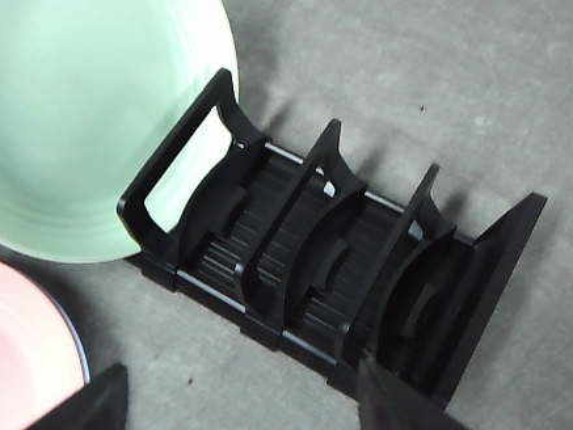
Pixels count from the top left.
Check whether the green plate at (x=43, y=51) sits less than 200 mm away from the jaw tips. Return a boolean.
false
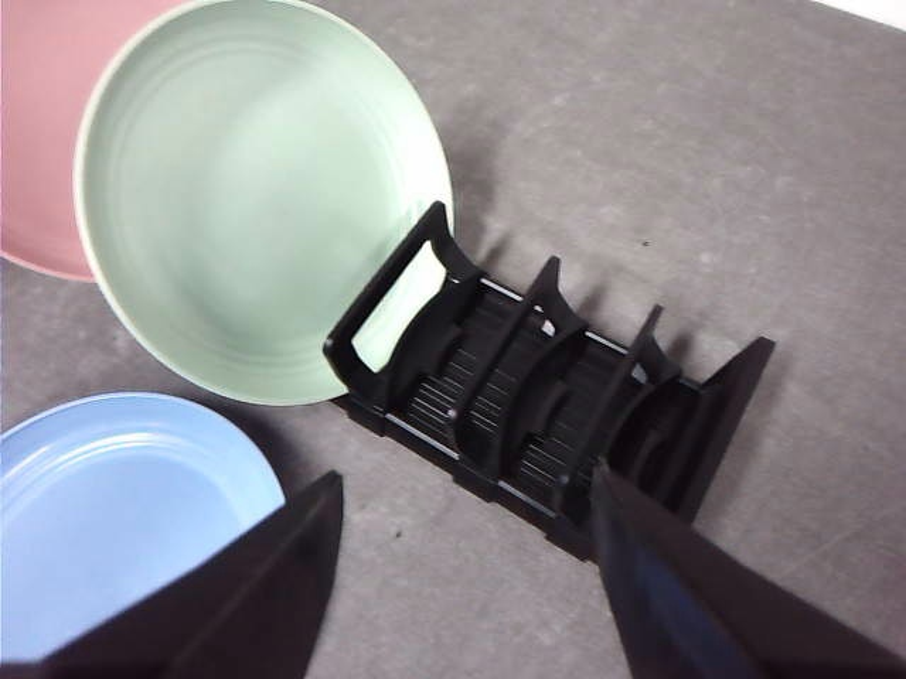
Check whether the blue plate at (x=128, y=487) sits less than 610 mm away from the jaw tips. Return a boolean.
true
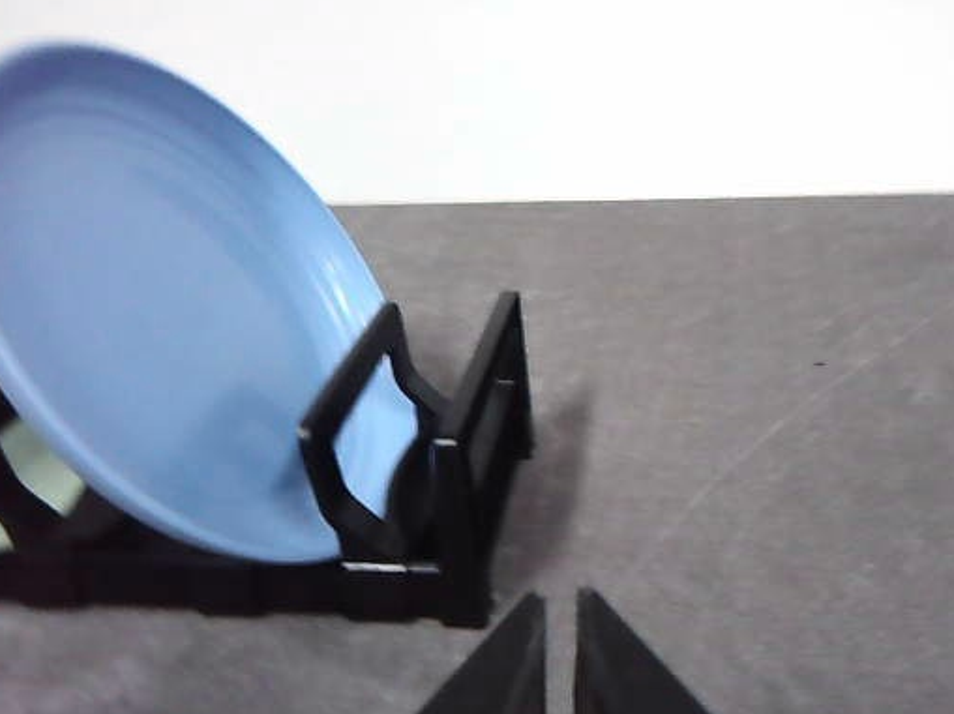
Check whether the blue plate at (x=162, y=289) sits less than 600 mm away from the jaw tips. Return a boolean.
true
